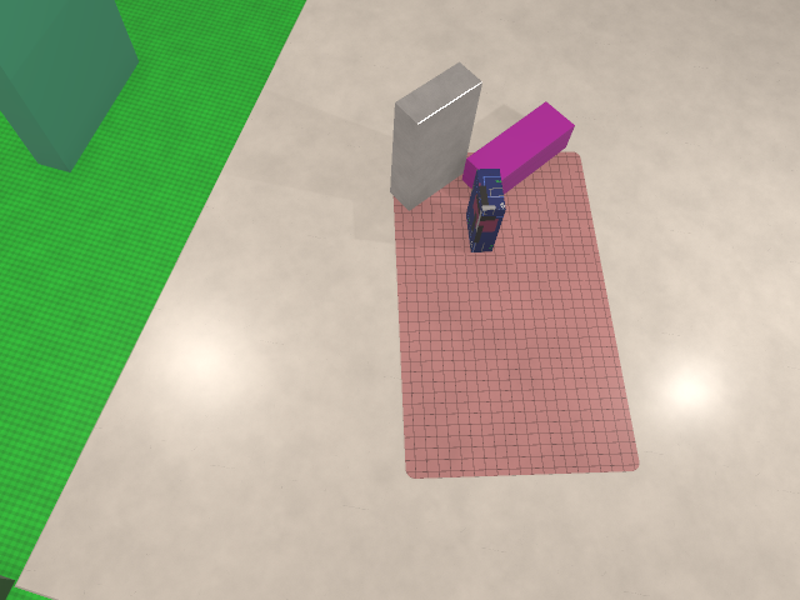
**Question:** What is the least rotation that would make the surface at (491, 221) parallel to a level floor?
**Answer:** 90°.

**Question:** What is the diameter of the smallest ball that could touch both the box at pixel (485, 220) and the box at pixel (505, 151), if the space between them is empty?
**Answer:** 0.6 in.

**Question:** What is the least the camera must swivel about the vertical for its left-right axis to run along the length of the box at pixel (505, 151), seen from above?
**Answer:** 41°.

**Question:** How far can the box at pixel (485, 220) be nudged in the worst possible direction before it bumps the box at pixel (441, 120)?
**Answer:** 2.3 in.

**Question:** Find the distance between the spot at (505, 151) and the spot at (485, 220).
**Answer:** 6.1 in.

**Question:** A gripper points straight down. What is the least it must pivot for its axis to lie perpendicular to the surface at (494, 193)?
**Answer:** 0°.

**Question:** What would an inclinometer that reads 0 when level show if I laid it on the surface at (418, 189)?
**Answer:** 90°.

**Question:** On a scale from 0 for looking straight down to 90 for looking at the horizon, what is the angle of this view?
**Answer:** 26°.

